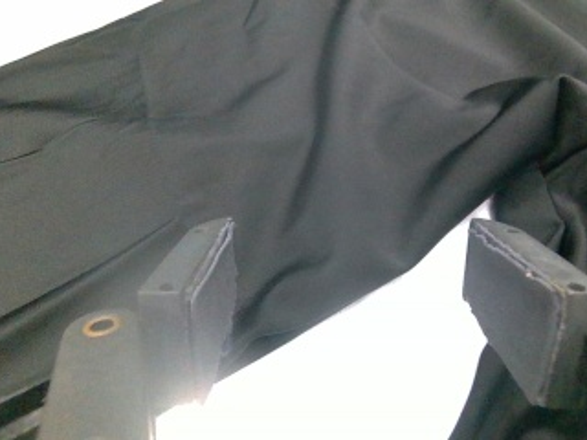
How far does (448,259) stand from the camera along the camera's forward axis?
128mm

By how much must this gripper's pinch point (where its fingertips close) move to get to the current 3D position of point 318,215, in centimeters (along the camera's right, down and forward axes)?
(-0.6, -1.0, 3.0)

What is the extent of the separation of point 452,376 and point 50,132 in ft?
0.596

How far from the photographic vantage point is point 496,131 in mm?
146

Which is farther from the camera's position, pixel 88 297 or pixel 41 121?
pixel 41 121

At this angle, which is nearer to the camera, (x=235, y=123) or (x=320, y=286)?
(x=320, y=286)

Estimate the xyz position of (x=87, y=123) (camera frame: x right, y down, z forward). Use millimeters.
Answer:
(-89, -42, 176)

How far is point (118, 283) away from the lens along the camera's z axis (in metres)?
0.132

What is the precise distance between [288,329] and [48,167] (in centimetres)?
11.9

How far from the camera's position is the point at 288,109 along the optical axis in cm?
17.0

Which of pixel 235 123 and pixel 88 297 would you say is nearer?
pixel 88 297

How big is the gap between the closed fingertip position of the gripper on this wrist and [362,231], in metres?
0.026

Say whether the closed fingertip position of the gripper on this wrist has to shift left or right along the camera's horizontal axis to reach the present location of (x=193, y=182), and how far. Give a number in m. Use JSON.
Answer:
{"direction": "left", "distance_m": 0.053}

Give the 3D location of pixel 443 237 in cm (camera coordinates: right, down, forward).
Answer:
(5.1, 0.6, 13.3)

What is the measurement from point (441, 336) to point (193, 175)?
0.345ft

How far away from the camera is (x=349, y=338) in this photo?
11.9cm

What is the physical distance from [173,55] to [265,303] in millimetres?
134

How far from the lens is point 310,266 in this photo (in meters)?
0.132

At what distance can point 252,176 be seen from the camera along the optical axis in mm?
153

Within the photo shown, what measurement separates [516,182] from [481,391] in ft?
0.252

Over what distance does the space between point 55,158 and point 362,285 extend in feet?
0.438

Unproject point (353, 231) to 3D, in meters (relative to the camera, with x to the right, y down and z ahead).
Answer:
(0.021, 0.004, 0.136)

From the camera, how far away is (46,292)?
0.136 meters

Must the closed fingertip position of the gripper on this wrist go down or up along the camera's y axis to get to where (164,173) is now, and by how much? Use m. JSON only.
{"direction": "up", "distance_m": 0.027}

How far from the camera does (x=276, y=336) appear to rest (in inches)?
4.79
